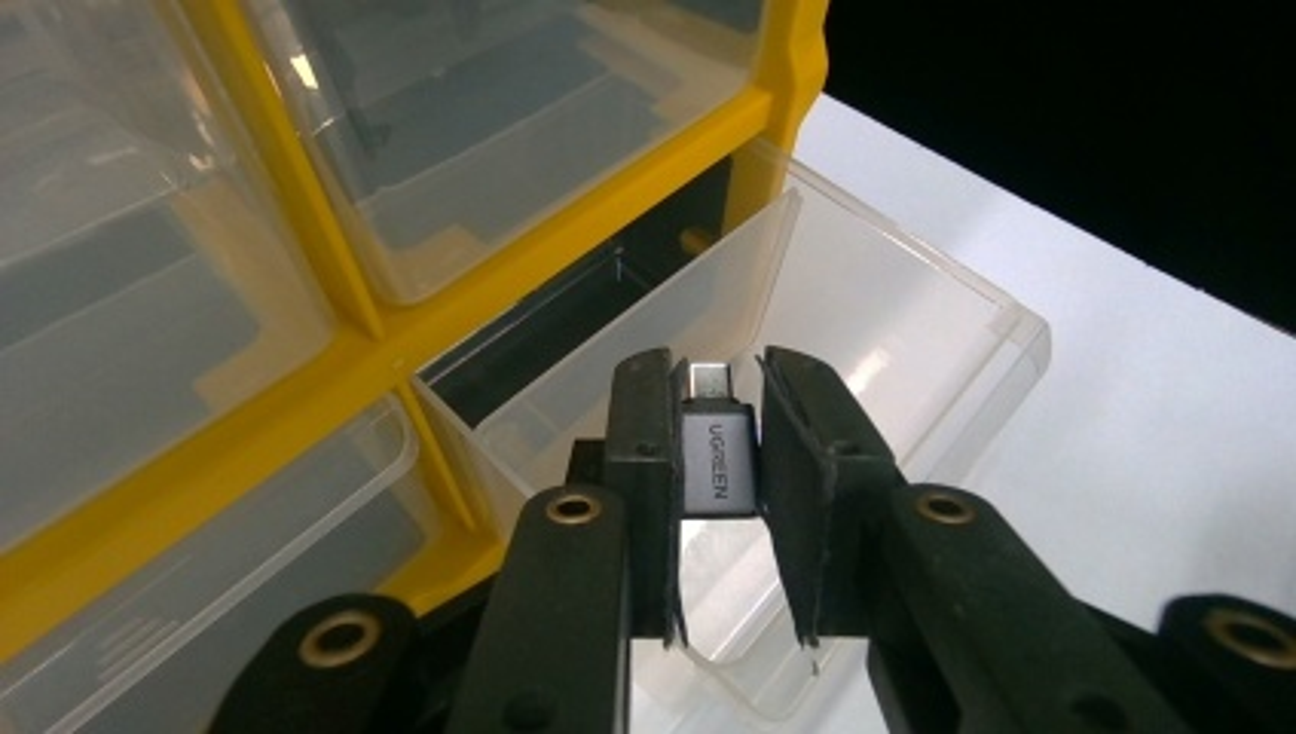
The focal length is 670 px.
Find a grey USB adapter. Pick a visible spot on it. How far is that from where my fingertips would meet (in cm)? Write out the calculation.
Where the fingertips would meet: pixel (705, 411), depth ≈ 11.4 cm
Grey USB adapter: pixel (716, 420), depth ≈ 9.2 cm
Forward = object depth − fingertip depth = 9.2 − 11.4 = -2.2 cm
Right of the fingertips ≈ 0.0 cm
Down from the fingertips ≈ 0.0 cm
Distance = √(forward² + right² + down²) = √((-2.2)² + 0.0² + 0.0²) = 2.2 cm
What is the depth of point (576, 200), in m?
0.150
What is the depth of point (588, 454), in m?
0.089
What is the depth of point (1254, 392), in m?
0.276
